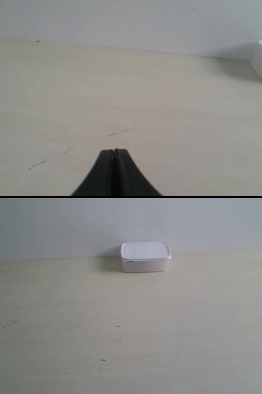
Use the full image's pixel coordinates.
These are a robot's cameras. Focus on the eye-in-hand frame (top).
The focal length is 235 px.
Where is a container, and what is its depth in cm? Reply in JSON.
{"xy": [260, 57], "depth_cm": 59.3}
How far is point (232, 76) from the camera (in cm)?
58.4
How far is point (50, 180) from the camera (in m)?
0.31
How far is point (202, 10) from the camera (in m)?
0.59
